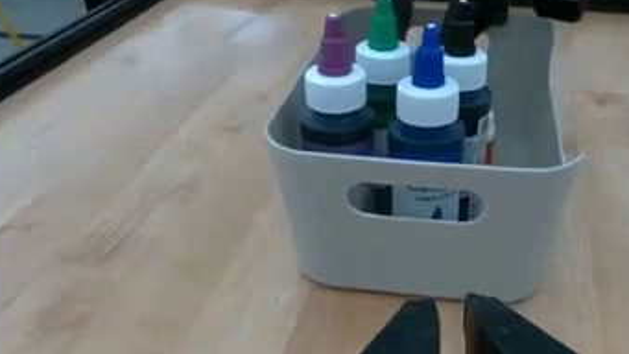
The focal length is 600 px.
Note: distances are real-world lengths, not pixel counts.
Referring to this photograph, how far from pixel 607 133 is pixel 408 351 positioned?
39.0cm

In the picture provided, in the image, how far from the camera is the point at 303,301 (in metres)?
0.297

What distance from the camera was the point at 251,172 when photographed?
1.309ft

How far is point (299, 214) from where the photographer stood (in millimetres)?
279

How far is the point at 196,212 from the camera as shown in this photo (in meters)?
0.366

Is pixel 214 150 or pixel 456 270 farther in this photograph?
pixel 214 150

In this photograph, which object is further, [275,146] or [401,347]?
[275,146]

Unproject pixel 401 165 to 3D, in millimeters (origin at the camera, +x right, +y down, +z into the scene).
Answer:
(36, -5, 244)

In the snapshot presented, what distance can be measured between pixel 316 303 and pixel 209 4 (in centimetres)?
49.5

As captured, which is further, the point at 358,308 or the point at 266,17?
the point at 266,17

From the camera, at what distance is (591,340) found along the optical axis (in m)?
0.260

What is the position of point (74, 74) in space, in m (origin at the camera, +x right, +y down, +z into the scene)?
(-0.205, -0.088, 0.551)

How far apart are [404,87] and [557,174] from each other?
0.074m

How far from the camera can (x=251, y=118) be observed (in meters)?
0.462

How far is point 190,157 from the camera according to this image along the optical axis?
42.0 cm

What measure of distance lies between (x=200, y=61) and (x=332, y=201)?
1.097 feet

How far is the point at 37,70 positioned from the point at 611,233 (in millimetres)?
483

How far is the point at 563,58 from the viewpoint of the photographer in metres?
0.525

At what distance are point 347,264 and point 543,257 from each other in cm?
9.2

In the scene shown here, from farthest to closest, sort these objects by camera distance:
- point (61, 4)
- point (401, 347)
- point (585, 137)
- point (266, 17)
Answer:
1. point (61, 4)
2. point (266, 17)
3. point (585, 137)
4. point (401, 347)

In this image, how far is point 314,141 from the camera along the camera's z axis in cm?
27.3

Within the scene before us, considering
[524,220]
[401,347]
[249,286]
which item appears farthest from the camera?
[249,286]

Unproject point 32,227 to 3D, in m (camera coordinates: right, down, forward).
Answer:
(-0.161, 0.030, 0.366)
